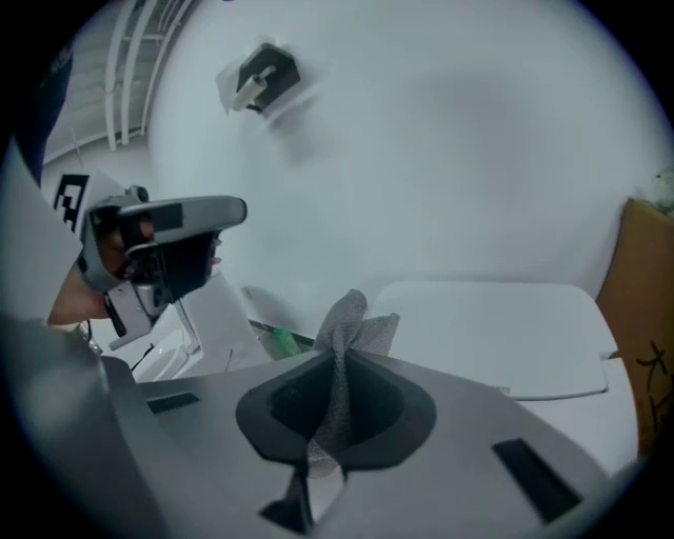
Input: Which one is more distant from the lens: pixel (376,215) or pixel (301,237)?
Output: I'd go with pixel (301,237).
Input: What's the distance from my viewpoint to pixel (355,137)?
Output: Somewhere near 29.2 cm.
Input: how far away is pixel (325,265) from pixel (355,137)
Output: That's roughly 37.0 cm.
